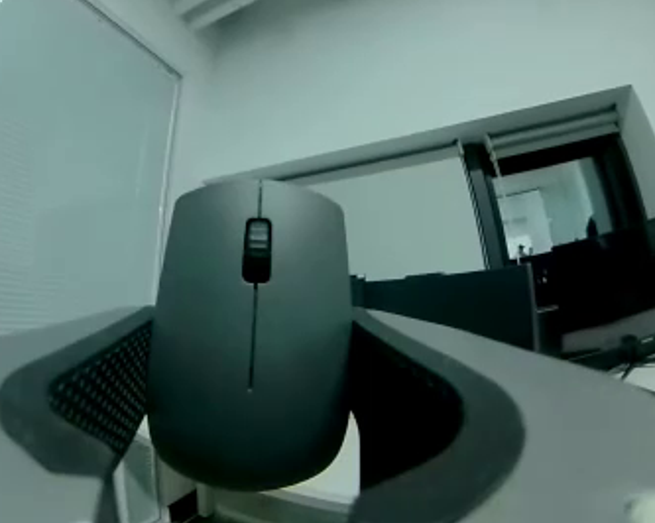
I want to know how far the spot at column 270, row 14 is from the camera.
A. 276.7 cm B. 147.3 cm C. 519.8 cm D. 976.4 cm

B

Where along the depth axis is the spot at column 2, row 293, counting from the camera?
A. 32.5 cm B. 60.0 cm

B

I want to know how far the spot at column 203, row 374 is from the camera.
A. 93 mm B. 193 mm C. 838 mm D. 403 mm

A

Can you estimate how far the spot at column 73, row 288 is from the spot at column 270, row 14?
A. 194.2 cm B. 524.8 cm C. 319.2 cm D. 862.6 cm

A

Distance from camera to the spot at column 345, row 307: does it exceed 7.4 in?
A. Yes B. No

B

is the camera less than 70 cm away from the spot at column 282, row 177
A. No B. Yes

A

